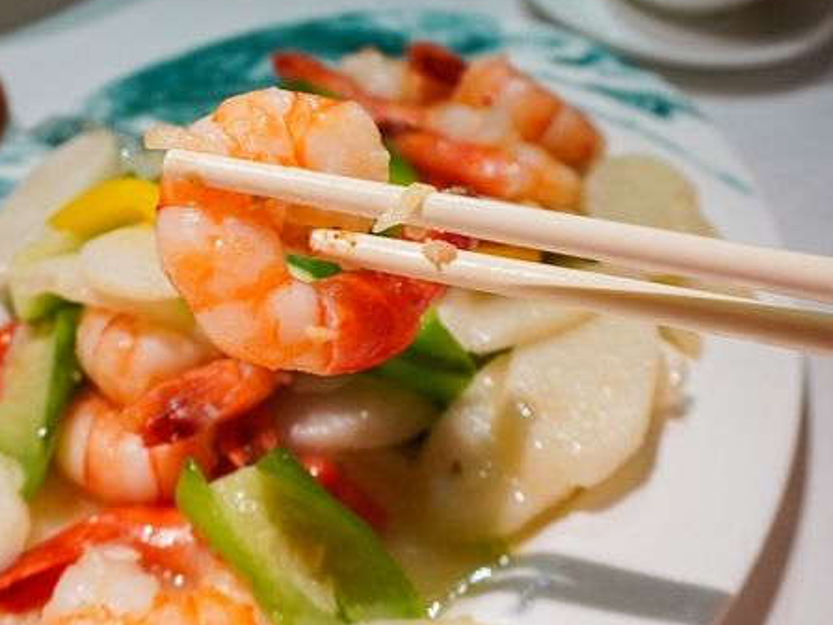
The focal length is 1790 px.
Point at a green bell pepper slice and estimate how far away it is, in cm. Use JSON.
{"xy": [296, 547], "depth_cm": 33.4}
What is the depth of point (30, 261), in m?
0.383
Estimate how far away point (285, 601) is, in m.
0.329
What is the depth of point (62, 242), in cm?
38.1
